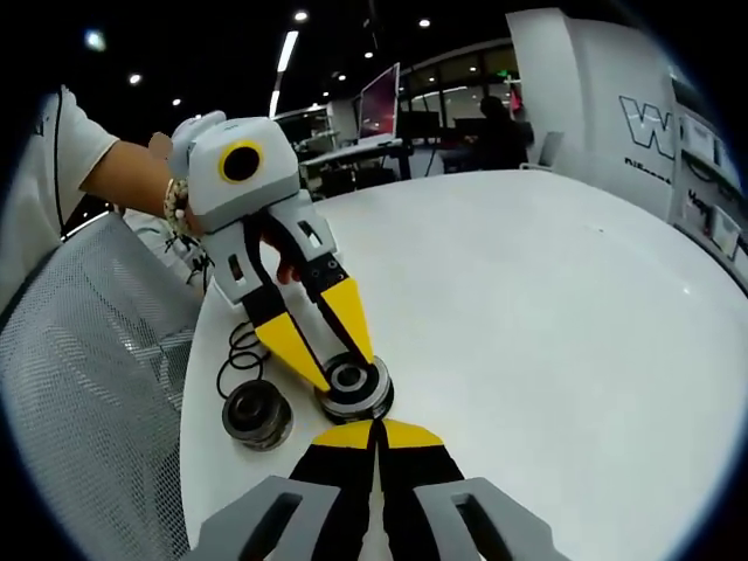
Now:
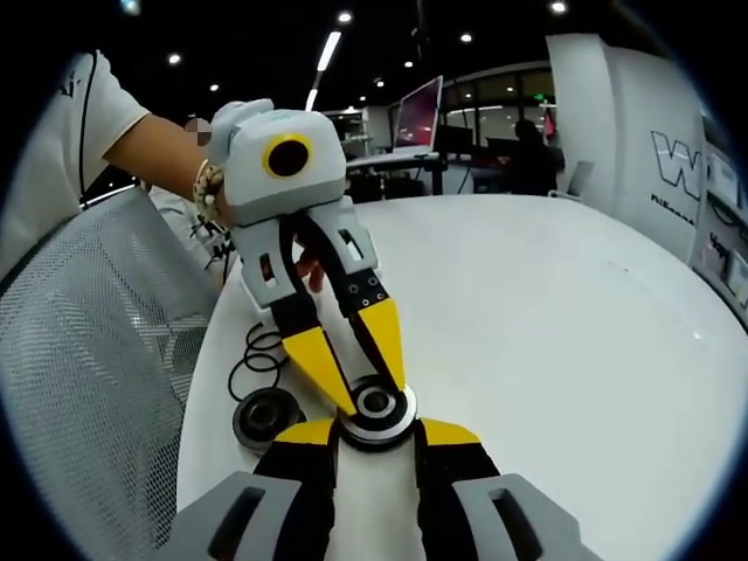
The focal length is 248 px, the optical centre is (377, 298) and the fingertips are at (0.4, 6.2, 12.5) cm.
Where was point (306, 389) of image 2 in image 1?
[287, 377]
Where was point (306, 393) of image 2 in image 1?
[288, 381]
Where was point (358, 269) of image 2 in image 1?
[317, 255]
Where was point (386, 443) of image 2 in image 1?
[361, 415]
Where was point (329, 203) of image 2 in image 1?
[286, 199]
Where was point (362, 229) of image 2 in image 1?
[320, 218]
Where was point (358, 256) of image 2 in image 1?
[317, 243]
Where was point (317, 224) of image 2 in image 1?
[278, 220]
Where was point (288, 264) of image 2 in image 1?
[254, 261]
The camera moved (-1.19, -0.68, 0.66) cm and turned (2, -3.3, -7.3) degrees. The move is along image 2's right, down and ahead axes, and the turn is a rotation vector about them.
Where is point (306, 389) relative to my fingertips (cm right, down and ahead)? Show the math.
In image 1: (287, 377)
Lens distortion: too large to triangulate
Depth by eye ≈ 14.7 cm
Right of the camera ≈ -4.5 cm
Down from the camera ≈ 5.9 cm
From the fingertips = (right, down, depth) − fingertips = (-4.5, 5.9, 14.7) − (0.4, 6.2, 12.5) = (-4.9, -0.3, 2.2) cm
Between the fingers? no
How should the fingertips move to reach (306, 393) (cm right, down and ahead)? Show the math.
In image 1: (288, 381)
Lens distortion: too large to triangulate
Depth by eye ≈ 14.5 cm
Right of the camera ≈ -4.5 cm
Down from the camera ≈ 6.1 cm
From the fingertips = (right, down, depth) − fingertips = (-4.5, 6.1, 14.5) − (0.4, 6.2, 12.5) = (-4.9, -0.1, 2.0) cm
Between the fingers? no
